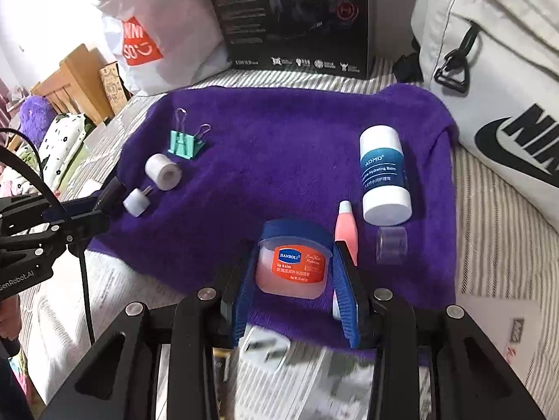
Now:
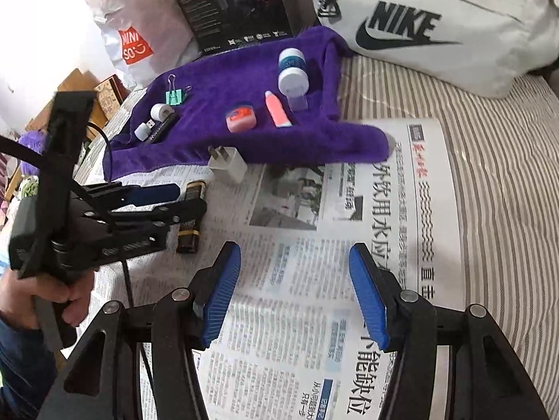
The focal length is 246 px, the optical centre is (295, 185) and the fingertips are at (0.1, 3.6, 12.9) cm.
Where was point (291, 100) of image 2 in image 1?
[380, 238]
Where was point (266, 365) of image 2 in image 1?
out of view
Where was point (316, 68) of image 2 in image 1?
[415, 171]
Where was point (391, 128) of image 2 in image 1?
[491, 318]
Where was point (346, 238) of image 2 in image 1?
out of view
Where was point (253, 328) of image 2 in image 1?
out of view
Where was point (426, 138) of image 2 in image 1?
[522, 337]
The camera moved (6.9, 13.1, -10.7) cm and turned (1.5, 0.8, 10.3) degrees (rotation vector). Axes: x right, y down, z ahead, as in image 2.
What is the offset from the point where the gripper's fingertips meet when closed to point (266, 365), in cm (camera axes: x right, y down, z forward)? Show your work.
Same point in image 1: out of view, so can't triangulate
Depth by eye ≈ 14.0 cm
Right of the camera ≈ -2.1 cm
Down from the camera ≈ 12.9 cm
From the fingertips = (right, down, depth) - fingertips = (-2.1, 12.9, 14.0) - (0.1, 3.6, 12.9) = (-2.2, 9.3, 1.1) cm
Between the fingers? no
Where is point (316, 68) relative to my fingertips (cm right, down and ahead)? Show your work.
Same point in image 1: (415, 171)
Lens distortion: small
Without the rotation = (415, 171) rotated by (-1.5, -0.8, -10.3) degrees = (407, 157)
Parallax in x = 407 - 316 = 91 px
Pixels from centre = 407 - 295 = 112 px
Depth = (focal length · move right - pixels from centre · move ahead) / parallax = (246 · 6.9 - 112 · (-10.7)) / 91 = (1697.4 - (-1198.4)) / 91 = 2895.8 / 91 = 31.8 cm
Right of the camera ≈ 3.0 cm
Down from the camera ≈ -16.4 cm
From the fingertips = (right, down, depth) - fingertips = (3.0, -16.4, 31.8) - (0.1, 3.6, 12.9) = (2.9, -20.0, 18.9) cm
Between the fingers? no
